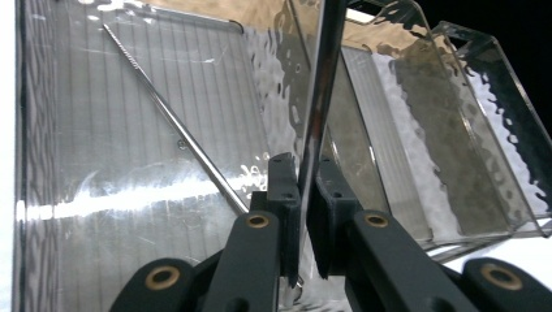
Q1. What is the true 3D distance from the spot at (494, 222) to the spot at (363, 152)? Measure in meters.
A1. About 0.163 metres apart.

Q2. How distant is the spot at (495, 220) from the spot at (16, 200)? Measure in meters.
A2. About 0.334 metres.

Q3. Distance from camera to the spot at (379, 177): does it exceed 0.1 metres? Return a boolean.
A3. True

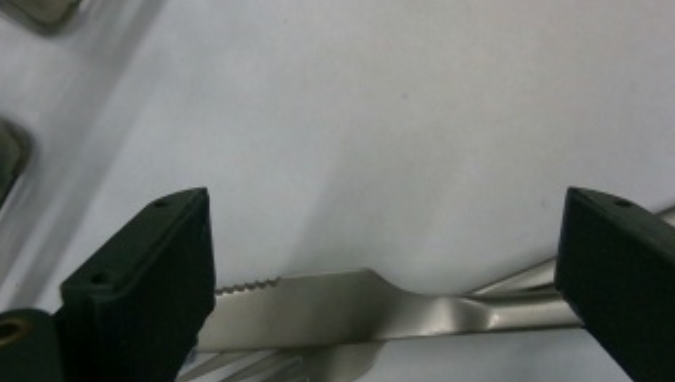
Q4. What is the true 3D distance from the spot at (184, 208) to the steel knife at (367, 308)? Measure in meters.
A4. About 0.068 metres apart.

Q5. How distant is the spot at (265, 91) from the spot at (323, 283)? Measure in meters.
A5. About 0.066 metres.

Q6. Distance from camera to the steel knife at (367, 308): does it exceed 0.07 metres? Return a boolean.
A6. True

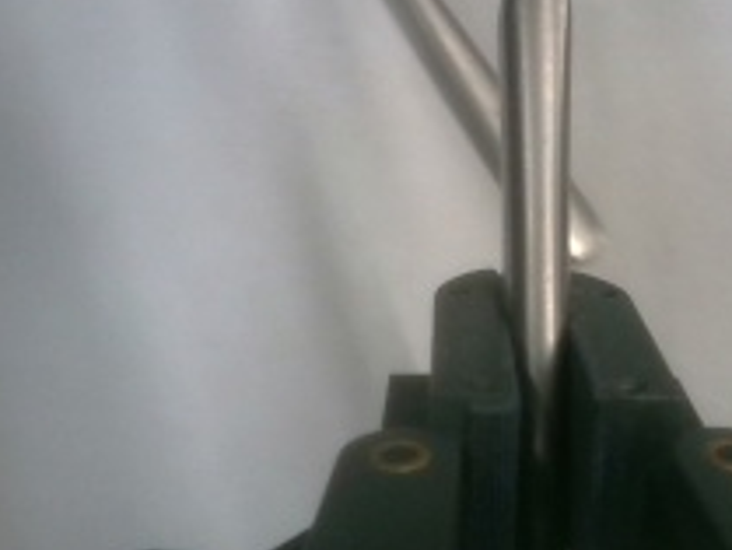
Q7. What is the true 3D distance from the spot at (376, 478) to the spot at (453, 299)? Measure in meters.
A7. About 0.036 metres apart.

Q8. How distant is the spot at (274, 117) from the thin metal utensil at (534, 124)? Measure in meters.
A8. About 0.091 metres.

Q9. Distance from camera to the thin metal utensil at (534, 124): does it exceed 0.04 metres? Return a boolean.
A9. True

